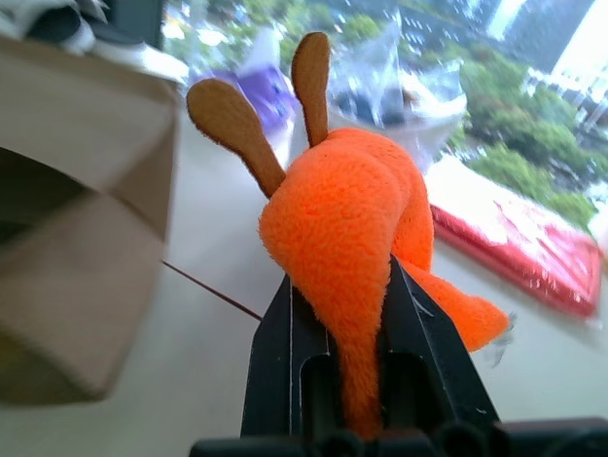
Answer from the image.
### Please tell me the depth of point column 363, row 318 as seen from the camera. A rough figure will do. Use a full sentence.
The range from the camera to point column 363, row 318 is 7 centimetres.

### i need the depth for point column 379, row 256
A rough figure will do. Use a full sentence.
The depth at point column 379, row 256 is 7 centimetres.

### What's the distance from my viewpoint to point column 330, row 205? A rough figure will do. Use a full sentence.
Measured from the camera, point column 330, row 205 is 7 centimetres away.

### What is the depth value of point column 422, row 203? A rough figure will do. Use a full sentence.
The camera is separated from point column 422, row 203 by 14 centimetres.

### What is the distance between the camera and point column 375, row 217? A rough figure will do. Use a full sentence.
By my estimate, point column 375, row 217 is 7 centimetres from the camera.

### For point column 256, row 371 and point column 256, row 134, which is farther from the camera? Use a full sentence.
Of point column 256, row 371 and point column 256, row 134, the more distant from the viewpoint is point column 256, row 134.

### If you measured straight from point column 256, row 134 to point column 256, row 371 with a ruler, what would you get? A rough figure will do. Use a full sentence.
Point column 256, row 134 and point column 256, row 371 are 5 centimetres apart.

